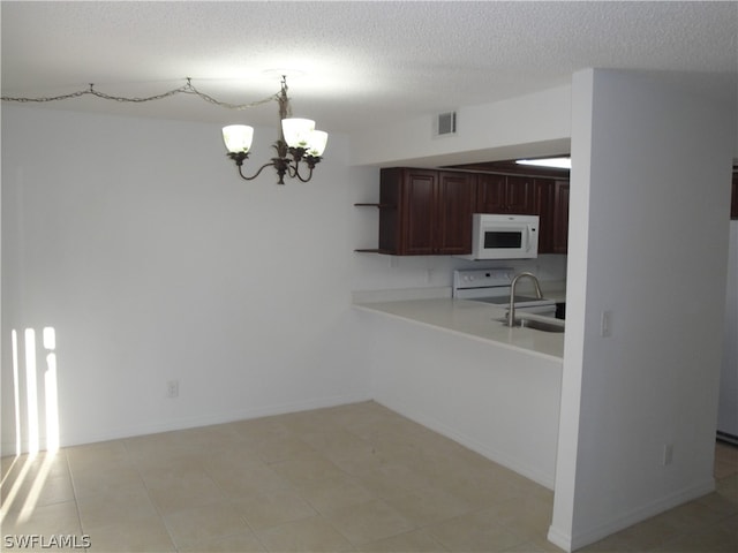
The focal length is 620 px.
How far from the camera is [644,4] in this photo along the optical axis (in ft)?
6.36

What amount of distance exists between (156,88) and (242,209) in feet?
4.85

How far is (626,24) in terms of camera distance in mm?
2141

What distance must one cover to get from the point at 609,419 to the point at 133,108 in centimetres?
334

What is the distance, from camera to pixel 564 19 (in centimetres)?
209

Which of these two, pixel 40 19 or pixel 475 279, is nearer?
pixel 40 19

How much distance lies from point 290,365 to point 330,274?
0.81 m

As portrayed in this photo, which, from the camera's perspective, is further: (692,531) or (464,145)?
(464,145)

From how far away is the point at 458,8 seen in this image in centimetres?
200

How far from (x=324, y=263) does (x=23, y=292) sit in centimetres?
216

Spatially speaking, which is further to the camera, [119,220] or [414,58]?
[119,220]

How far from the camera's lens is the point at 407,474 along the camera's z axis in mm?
3875

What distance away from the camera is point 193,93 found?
3.42m

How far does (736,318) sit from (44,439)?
4.84 metres

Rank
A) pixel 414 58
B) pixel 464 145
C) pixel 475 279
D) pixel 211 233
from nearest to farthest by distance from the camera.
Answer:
pixel 414 58 → pixel 464 145 → pixel 211 233 → pixel 475 279

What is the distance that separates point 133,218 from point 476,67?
8.76 ft

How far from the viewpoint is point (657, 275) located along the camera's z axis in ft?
10.6

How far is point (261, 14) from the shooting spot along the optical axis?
210 cm

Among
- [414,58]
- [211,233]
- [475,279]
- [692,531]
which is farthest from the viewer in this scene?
[475,279]

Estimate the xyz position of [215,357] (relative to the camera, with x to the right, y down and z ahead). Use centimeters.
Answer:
(-116, 62, 470)

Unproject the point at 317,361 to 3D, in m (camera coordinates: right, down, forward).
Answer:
(-0.42, 0.70, 5.14)

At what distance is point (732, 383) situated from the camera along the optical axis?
14.6 feet

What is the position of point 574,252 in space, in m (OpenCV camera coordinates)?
(0.98, -0.11, 2.95)
